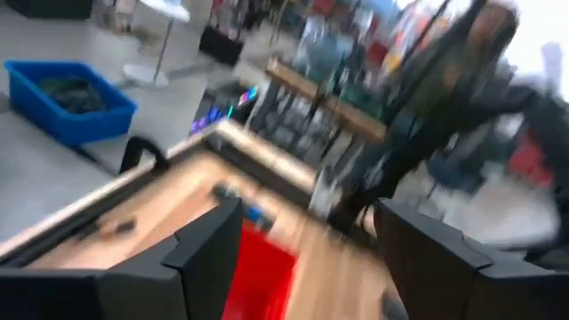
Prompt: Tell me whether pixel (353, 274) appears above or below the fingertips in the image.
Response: In the image, pixel (353, 274) is below the fingertips.

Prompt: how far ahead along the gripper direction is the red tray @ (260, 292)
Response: That'd be 0.243 m.

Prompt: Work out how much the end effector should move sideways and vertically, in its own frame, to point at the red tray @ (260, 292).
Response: You'd move 0.051 m to the left and 0.278 m down.

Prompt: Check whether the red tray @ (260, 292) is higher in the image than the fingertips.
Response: No.

